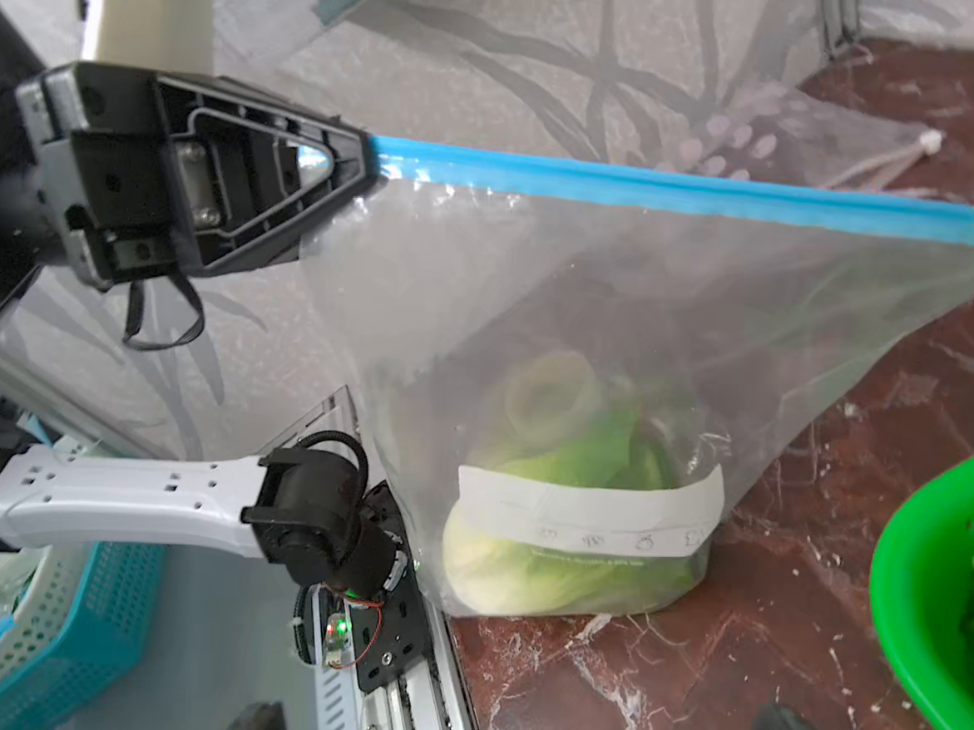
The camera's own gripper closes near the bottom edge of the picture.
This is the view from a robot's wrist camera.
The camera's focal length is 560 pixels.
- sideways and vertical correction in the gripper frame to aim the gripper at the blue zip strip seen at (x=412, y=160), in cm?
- left: 3.6 cm / up: 7.3 cm
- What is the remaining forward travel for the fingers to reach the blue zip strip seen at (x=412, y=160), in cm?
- around 14.4 cm
